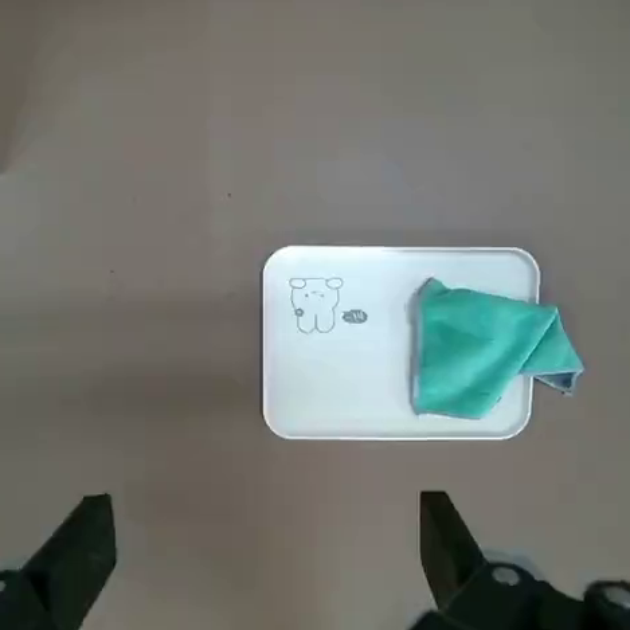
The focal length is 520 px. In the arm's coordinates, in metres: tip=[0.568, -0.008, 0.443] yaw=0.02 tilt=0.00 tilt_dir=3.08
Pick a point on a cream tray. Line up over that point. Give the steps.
Cream tray: at (332, 378)
Going straight down, the gripper lands at: (295, 317)
Error right in the picture ≈ 0.042 m
Error up in the picture ≈ -0.070 m
Picture right, in the arm's axes = (cos(yaw), sin(yaw)) = (cos(0.02), sin(0.02)) = (1.000, 0.020)
Picture up, in the arm's axes = (-sin(yaw), cos(yaw)) = (-0.020, 1.000)
Move = error right × picture right + error up × picture up = 0.042 × (1.000, 0.020) + (-0.070) × (-0.020, 1.000) = (0.043, -0.069) m
Target = tip + move = (0.568, -0.008) + (0.043, -0.069) = (0.611, -0.077) m
Length of the move = √(0.043² + (-0.069)²) = 0.081 m
Lined up already (within 0.02 m)? 0.081 ≥ 0.02, so no
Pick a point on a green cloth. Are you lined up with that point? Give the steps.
Green cloth: at (480, 349)
Going straight down, the gripper lands at: (295, 317)
Error right in the picture ≈ 0.198 m
Error up in the picture ≈ -0.032 m
Picture right, in the arm's axes = (cos(yaw), sin(yaw)) = (cos(0.02), sin(0.02)) = (1.000, 0.020)
Picture up, in the arm's axes = (-sin(yaw), cos(yaw)) = (-0.020, 1.000)
Move = error right × picture right + error up × picture up = 0.198 × (1.000, 0.020) + (-0.032) × (-0.020, 1.000) = (0.199, -0.028) m
Target = tip + move = (0.568, -0.008) + (0.199, -0.028) = (0.767, -0.036) m
Length of the move = √(0.199² + (-0.028)²) = 0.201 m
Lined up (within 0.02 m)? 0.201 ≥ 0.02, so no
